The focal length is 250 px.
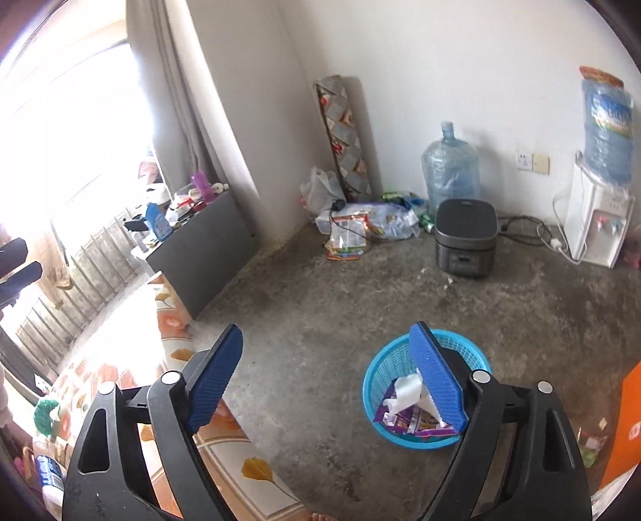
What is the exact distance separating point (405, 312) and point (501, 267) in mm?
443

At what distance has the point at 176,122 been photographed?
1.040 meters

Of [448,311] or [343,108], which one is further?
[343,108]

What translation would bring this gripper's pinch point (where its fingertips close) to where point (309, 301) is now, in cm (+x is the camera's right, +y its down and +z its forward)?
(-7.3, 10.8, 84.4)

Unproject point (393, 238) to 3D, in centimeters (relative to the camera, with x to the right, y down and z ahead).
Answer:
(30.3, -12.5, 110.8)

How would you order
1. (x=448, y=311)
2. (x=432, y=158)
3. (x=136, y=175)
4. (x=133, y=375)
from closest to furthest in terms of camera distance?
(x=133, y=375), (x=448, y=311), (x=432, y=158), (x=136, y=175)

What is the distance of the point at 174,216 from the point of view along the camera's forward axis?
103.2 cm

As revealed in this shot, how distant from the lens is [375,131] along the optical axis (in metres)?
1.204

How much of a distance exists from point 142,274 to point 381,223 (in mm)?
2100

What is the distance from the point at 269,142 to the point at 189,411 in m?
1.323

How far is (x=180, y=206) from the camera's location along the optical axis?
1089 millimetres

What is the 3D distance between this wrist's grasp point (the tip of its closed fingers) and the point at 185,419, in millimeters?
86

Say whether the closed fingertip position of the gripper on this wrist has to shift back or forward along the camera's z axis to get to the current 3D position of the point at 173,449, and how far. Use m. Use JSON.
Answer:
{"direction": "back", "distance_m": 0.086}

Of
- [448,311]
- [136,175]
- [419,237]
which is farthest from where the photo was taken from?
[136,175]

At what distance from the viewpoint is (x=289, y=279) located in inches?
43.93

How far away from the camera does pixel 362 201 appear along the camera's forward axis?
1.377 metres

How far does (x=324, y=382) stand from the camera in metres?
0.684

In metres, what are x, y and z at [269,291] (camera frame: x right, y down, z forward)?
(-0.263, 0.119, 1.089)

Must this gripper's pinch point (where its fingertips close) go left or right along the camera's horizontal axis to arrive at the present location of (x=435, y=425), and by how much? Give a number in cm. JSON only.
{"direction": "right", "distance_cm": 19.4}

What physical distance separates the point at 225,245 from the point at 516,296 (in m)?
1.324

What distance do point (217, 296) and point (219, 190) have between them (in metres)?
0.549

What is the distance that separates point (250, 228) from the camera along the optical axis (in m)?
1.451

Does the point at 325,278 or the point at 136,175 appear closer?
the point at 325,278

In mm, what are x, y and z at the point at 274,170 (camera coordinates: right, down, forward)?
(-283, -506, 1227)

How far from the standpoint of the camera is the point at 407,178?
4.221ft

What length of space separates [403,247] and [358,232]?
0.221m

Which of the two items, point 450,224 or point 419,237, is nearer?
point 450,224
